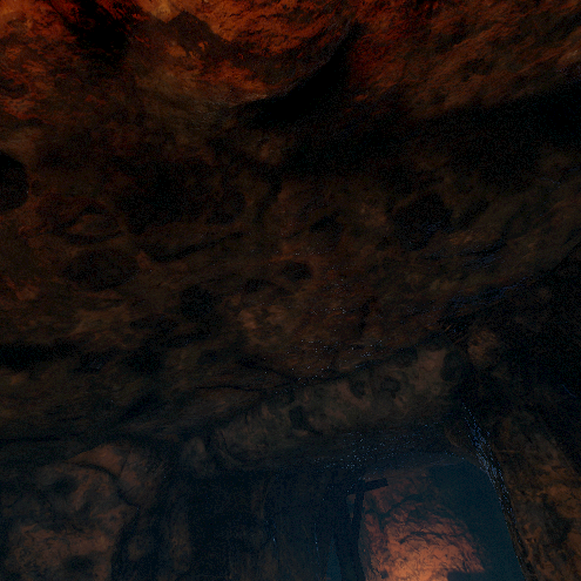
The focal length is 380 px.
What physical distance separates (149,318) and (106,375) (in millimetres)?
1071

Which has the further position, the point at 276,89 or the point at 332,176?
the point at 332,176

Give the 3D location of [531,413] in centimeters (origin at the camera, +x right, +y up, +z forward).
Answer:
(291, -148, 477)

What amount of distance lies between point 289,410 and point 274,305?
123 inches

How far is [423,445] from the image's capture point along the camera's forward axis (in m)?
8.34

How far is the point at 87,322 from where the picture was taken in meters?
3.37

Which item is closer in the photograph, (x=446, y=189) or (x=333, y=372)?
(x=446, y=189)

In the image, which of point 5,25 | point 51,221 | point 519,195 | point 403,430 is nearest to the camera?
point 5,25

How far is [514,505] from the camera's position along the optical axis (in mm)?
4774

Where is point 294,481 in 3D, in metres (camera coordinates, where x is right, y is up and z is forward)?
(0.06, -4.57, 9.31)

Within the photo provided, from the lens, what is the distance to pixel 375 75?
2086mm

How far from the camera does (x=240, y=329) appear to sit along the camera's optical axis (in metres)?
4.59

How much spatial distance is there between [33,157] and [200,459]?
6919 mm

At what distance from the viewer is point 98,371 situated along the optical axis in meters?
4.16

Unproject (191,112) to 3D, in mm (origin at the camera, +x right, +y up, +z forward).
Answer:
(-486, 879, 1780)

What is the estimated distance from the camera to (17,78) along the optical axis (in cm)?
147

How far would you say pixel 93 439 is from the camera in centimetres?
587

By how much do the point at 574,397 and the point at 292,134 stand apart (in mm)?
4968

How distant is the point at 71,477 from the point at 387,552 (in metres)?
11.9

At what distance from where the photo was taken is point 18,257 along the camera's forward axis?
8.09 ft

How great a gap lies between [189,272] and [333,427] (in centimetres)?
444

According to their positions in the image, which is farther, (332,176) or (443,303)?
(443,303)

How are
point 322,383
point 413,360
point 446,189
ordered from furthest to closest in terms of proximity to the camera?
point 322,383
point 413,360
point 446,189
